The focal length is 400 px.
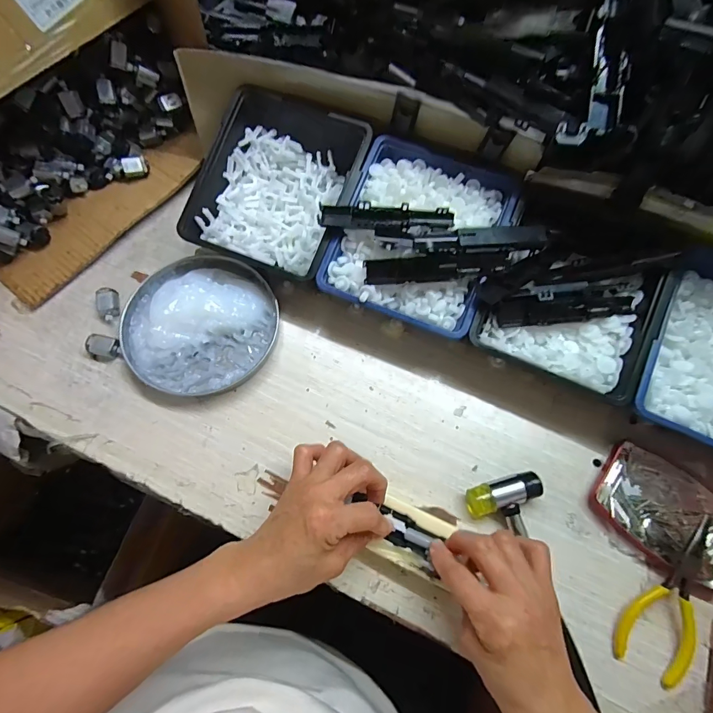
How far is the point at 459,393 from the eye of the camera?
0.382 metres

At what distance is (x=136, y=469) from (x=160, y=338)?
0.390 feet

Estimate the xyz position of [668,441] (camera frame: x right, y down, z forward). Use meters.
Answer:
(0.291, 0.080, 0.377)

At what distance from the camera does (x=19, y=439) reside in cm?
36.0

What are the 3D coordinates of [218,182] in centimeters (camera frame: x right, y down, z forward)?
(-13.8, -17.3, 40.2)

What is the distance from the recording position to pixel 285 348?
0.396 meters

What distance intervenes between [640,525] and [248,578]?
12.74 inches

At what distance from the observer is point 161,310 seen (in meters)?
0.377

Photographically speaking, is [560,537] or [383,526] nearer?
[383,526]

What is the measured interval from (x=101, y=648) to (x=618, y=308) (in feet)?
1.521

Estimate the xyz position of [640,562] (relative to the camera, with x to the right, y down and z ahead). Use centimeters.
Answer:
(23.9, 17.3, 33.9)

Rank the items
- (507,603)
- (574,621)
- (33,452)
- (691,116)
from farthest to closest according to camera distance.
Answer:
(33,452) > (574,621) > (691,116) > (507,603)

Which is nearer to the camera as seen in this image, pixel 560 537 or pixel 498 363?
pixel 560 537

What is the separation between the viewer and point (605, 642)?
0.317 meters

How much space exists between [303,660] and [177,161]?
1.729ft

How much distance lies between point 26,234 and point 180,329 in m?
0.189

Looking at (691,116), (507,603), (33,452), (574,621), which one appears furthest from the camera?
(33,452)

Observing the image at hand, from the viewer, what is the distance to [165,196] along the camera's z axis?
0.439m

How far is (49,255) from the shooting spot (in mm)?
412

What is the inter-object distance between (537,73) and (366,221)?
0.175 m

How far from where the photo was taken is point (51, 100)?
39.5 cm

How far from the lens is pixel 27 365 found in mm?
376

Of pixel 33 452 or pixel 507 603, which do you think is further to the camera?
pixel 33 452
